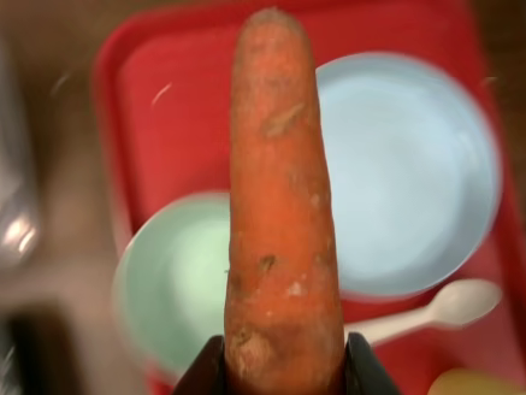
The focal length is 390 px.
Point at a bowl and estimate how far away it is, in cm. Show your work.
Location: (407, 134)
Edge pixels: (399, 56), (427, 288)
Span in pixels = √((427 - 399)² + (288 - 56)²) = 234 px
True span ≈ 18.0 cm
Distance = focal length × true span / span in pixels = 390 × 18.0 / 234 = 30.0 cm
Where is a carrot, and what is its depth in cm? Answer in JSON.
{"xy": [284, 347], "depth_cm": 6.7}
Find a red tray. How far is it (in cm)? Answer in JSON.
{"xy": [166, 53], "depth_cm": 30.7}
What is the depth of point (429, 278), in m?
0.29
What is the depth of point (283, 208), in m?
0.07
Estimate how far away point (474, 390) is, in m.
0.25
